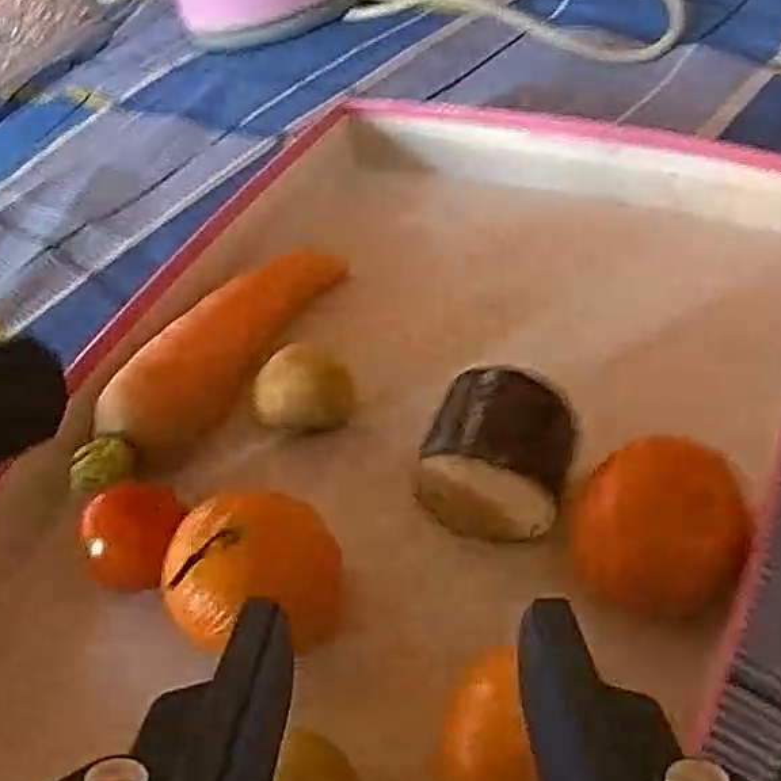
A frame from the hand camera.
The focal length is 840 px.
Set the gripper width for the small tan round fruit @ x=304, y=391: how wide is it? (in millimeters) 28
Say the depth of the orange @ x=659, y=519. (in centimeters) 16.0
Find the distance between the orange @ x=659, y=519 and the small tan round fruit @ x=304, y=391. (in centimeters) 10.3
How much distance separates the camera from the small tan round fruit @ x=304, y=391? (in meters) 0.222
